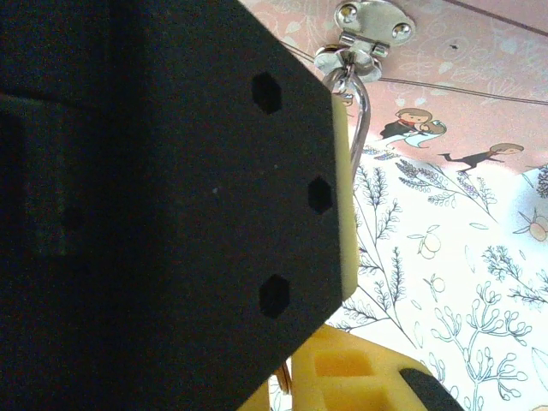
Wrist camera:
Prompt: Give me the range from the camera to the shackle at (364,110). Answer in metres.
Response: The shackle at (364,110) sits 0.12 metres from the camera.

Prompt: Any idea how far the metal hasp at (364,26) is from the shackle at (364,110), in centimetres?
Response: distance from the metal hasp at (364,26) to the shackle at (364,110) is roughly 3 centimetres

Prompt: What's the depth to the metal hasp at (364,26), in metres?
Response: The metal hasp at (364,26) appears at a camera distance of 0.11 metres.

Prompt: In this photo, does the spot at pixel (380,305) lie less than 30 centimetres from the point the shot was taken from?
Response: yep

